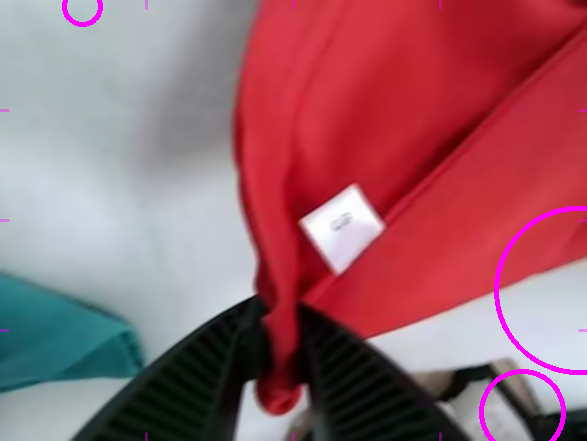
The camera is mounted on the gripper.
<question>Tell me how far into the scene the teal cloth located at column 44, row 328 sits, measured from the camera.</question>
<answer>18.9 centimetres</answer>
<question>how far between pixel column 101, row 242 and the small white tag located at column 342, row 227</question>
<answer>8.6 centimetres</answer>
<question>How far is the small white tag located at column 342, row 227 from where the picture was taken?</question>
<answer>16.5 centimetres</answer>
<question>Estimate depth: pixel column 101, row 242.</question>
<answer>18.6 centimetres</answer>
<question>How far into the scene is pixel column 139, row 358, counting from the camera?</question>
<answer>21.5 centimetres</answer>
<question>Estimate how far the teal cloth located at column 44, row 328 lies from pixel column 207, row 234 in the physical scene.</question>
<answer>6.7 centimetres</answer>
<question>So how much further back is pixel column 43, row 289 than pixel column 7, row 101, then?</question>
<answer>3.6 centimetres</answer>
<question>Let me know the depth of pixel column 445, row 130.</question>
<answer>16.3 centimetres</answer>
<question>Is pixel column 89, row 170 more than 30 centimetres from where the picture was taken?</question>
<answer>No</answer>
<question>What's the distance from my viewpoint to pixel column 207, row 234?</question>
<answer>18.8 centimetres</answer>
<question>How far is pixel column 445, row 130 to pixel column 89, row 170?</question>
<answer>11.4 centimetres</answer>
